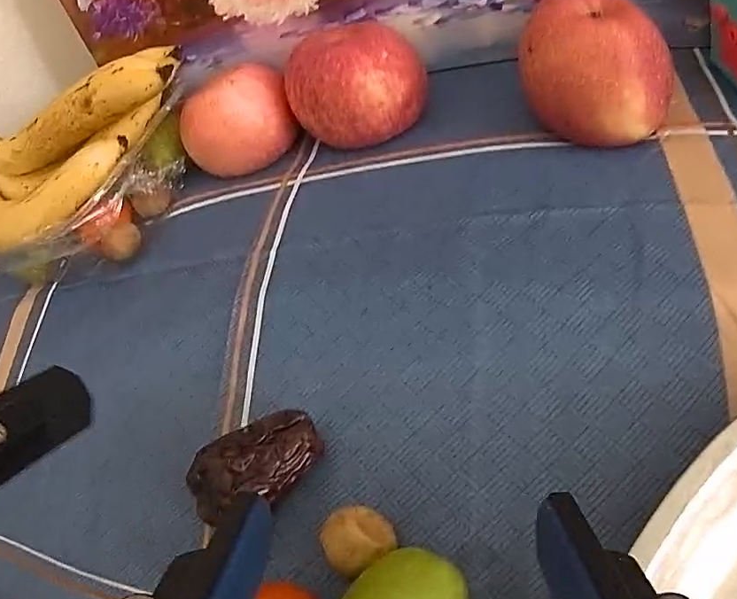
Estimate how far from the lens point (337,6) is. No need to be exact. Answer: 302 millimetres
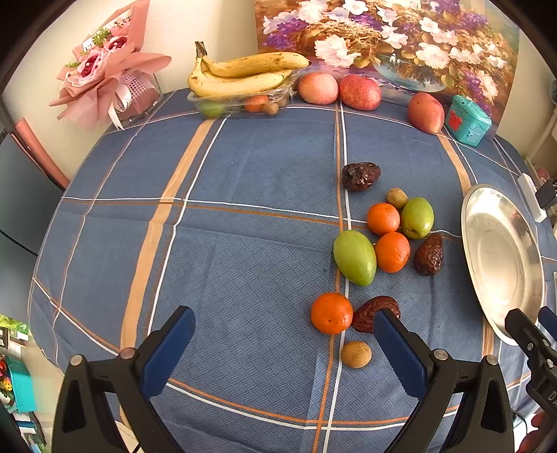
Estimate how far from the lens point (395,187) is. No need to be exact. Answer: 224 millimetres
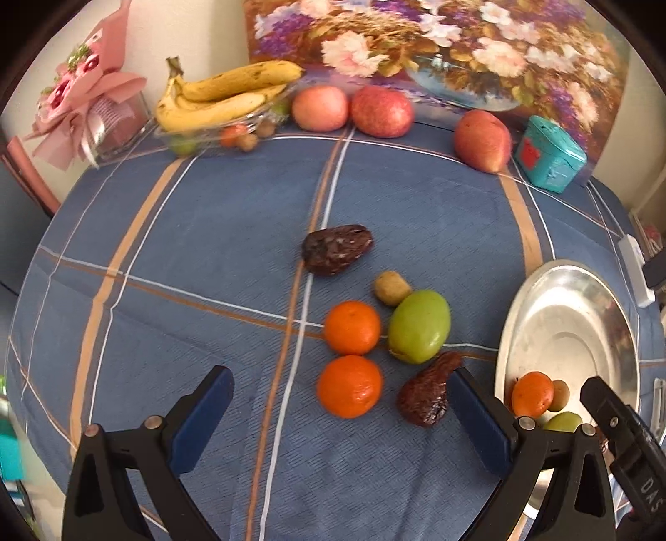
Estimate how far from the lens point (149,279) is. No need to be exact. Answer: 200 millimetres
